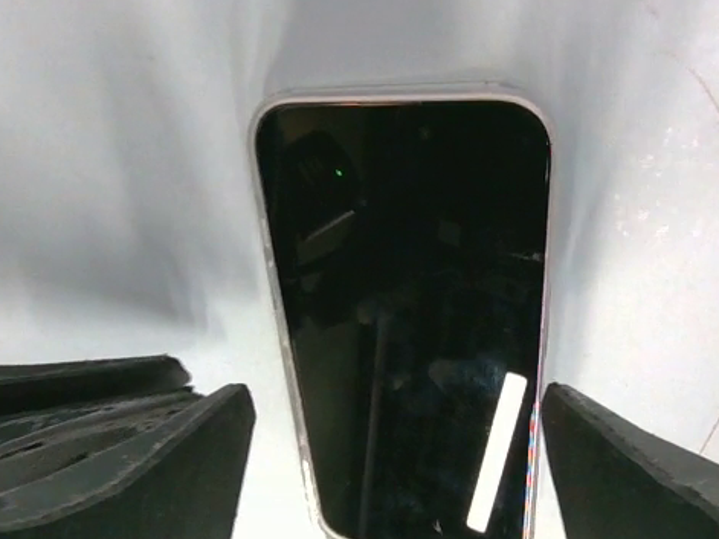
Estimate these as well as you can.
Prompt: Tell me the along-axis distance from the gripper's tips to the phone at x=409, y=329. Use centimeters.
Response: About 2.5 cm along the axis.

